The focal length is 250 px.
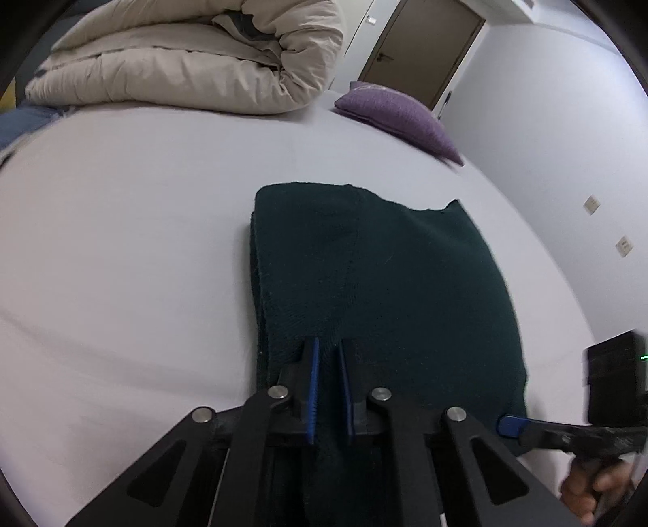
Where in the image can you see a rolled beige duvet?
[182, 65]

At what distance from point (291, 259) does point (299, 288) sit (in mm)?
24

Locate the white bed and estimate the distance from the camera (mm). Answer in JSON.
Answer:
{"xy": [122, 243], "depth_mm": 139}

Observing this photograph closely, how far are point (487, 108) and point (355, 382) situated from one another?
2.628 meters

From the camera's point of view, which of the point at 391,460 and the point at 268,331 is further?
the point at 268,331

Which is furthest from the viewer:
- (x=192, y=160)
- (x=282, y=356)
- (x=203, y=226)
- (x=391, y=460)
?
(x=192, y=160)

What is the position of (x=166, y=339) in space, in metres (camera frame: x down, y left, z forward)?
(0.033, 0.089, 0.118)

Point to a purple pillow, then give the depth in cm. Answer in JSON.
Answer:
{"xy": [397, 114], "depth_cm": 57.2}

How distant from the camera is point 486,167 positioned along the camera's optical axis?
63.32 inches

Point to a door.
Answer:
[421, 45]

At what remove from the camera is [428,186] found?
43.0 centimetres

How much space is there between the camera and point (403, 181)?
389 mm

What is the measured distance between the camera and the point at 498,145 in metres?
1.458

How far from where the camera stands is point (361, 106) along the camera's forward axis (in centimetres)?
56.8

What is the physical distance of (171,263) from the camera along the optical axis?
147mm

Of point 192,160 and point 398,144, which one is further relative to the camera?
point 398,144

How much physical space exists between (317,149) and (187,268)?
11.26 inches

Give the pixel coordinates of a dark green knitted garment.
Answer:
[377, 284]

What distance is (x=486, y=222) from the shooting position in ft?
1.479

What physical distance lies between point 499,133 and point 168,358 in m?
2.414

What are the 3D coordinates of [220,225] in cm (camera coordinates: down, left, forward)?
(-4.5, 8.3, 18.4)

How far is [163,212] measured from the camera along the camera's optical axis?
0.171 metres
